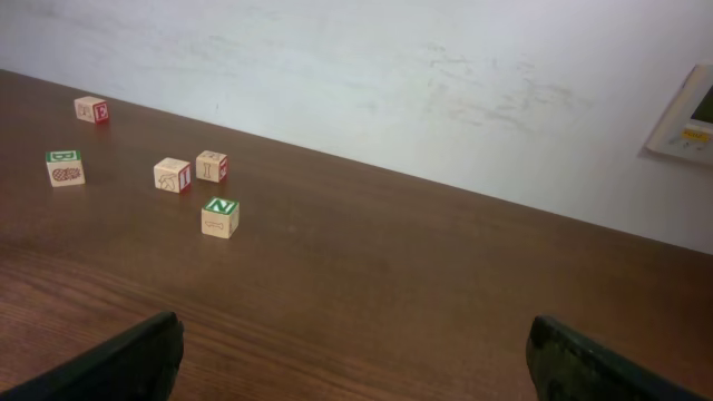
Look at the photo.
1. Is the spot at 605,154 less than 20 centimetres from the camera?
no
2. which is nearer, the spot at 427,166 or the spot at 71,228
the spot at 71,228
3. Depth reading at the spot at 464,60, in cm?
about 53.6 centimetres
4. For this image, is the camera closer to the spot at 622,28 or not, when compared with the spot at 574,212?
yes
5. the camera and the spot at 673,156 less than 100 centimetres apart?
yes
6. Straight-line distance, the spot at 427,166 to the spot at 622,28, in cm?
about 32.5 centimetres
